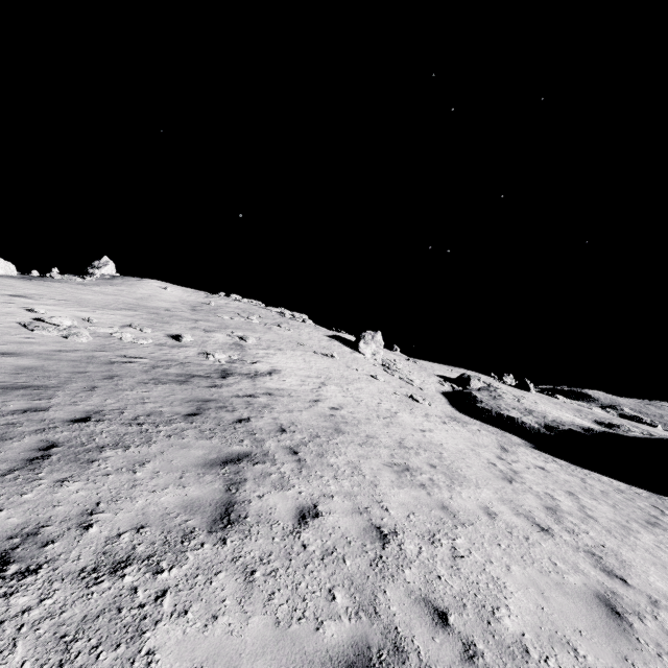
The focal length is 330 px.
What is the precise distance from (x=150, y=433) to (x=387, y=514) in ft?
15.2

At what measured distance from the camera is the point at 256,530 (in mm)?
4180

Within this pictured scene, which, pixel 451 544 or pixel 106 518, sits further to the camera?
pixel 451 544

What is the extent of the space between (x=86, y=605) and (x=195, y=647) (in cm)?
99

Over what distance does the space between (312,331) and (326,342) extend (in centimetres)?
512

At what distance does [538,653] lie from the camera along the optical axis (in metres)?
3.27

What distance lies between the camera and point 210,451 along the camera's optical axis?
620 centimetres

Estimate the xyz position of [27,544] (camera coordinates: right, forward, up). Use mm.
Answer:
(-2943, 3209, -2021)

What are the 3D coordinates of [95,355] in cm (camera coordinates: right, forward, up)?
(-924, 1294, -83)

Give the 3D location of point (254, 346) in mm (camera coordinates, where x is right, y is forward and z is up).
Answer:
(-5741, 24016, -863)

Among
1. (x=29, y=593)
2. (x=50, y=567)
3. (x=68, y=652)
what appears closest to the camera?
(x=68, y=652)

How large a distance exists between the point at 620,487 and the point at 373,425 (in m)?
14.8

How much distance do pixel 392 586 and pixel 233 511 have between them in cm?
218

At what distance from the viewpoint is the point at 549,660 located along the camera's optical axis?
10.6 feet

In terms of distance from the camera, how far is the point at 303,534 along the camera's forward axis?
4.31 metres

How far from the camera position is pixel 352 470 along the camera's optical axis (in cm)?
697

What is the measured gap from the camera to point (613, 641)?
3.78 m

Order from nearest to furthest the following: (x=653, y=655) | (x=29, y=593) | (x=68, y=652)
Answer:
(x=68, y=652)
(x=29, y=593)
(x=653, y=655)

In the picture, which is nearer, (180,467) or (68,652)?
(68,652)

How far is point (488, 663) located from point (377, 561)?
1408mm

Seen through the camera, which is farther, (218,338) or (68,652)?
(218,338)

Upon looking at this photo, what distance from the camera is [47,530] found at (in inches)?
135

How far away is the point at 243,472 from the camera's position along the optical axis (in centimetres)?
567
